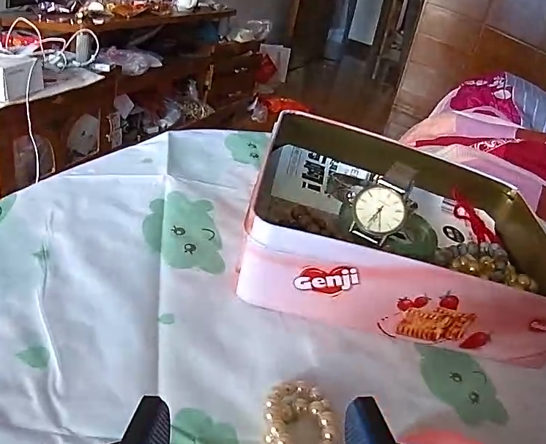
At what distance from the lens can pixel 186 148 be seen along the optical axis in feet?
1.071

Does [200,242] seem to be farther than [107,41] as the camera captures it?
No

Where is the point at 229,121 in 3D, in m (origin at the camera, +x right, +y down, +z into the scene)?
(-0.191, -0.455, 1.983)

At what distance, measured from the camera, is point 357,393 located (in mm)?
186

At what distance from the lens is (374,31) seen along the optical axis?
3958 mm

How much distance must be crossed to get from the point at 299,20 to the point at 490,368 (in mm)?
3204

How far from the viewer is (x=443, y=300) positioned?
206 millimetres

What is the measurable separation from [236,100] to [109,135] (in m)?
0.801

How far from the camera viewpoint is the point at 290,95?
2.693 metres

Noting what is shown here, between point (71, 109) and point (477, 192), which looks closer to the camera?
point (477, 192)

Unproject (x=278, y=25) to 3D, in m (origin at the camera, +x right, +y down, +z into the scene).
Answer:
(0.049, -1.373, 2.917)

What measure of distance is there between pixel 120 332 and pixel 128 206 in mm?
94

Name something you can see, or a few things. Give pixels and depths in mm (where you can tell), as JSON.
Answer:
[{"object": "wristwatch", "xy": [379, 210], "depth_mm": 255}, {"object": "cluttered wooden TV cabinet", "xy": [110, 82]}, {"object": "table", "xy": [17, 314], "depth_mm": 171}, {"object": "green bangle", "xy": [419, 241]}]

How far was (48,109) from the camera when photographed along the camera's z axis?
3.289 ft

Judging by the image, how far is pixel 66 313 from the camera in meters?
0.180

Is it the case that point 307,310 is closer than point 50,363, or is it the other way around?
point 50,363

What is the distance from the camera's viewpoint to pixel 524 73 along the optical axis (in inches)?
99.48

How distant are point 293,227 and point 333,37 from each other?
4003 millimetres
